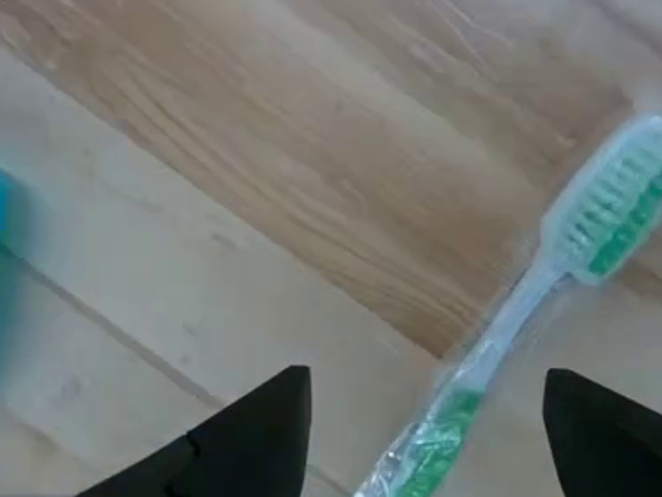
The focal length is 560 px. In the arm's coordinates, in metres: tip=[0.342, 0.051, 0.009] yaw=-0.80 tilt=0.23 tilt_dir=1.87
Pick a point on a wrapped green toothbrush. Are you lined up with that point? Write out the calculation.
Wrapped green toothbrush: pixel (451, 415)
Going straight down, the gripper lands at: (439, 352)
Gap right in the image ≈ 0.004 m
Gap up in the image ≈ -0.016 m
Image right, in the arm's axes = (cos(yaw), sin(yaw)) = (cos(-0.80), sin(-0.80)) = (0.697, -0.717)
Image up, in the arm's axes = (-sin(yaw), cos(yaw)) = (0.717, 0.697)
Move = gap right × image right + gap up × image up = 0.004 × (0.697, -0.717) + (-0.016) × (0.717, 0.697) = (-0.009, -0.014) m
New position = tip + move = (0.342, 0.051) + (-0.009, -0.014) = (0.333, 0.037) m
Distance to move = √((-0.009)² + (-0.014)²) = 0.017 m
Lined up (within 0.02 m)? 0.017 < 0.02, so yes
